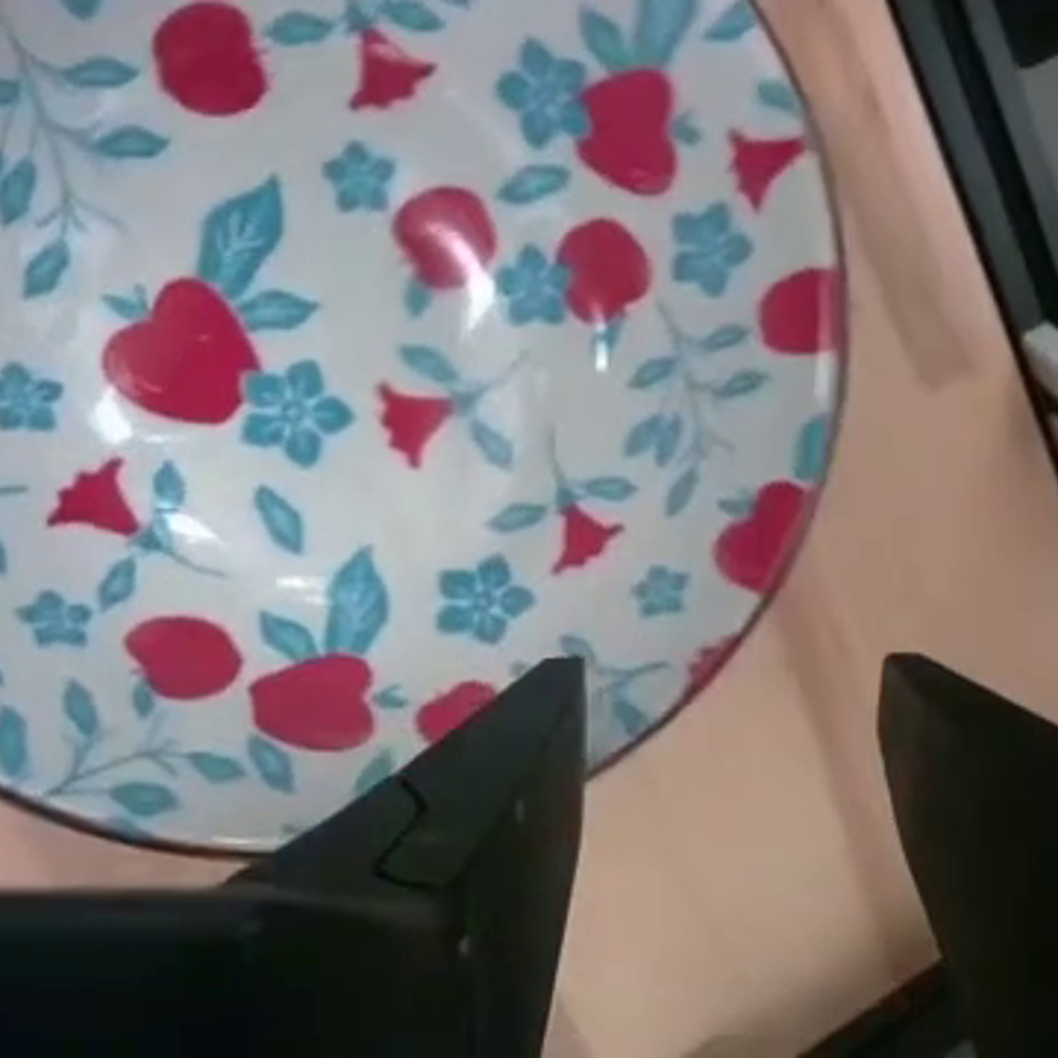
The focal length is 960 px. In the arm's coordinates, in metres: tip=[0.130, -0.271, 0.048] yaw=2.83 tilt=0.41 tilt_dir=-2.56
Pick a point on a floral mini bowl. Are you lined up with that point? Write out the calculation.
Floral mini bowl: pixel (274, 357)
Where the gripper would land: (702, 681)
Error right in the picture ≈ -0.056 m
Error up in the picture ≈ 0.045 m
Picture right, in the arm's axes = (cos(yaw), sin(yaw)) = (cos(2.83), sin(2.83)) = (-0.952, 0.307)
Picture up, in the arm's axes = (-sin(yaw), cos(yaw)) = (-0.307, -0.952)
Move = error right * picture right + error up * picture up = -0.056 * (-0.952, 0.307) + 0.045 * (-0.307, -0.952) = (0.039, -0.060) m
Goal = tip + move = (0.130, -0.271) + (0.039, -0.060) = (0.169, -0.331) m
Length of the move = sqrt(0.039^2 + (-0.060)^2) = 0.072 m
Lined up (within 0.02 m)? 0.072 >= 0.02, so no
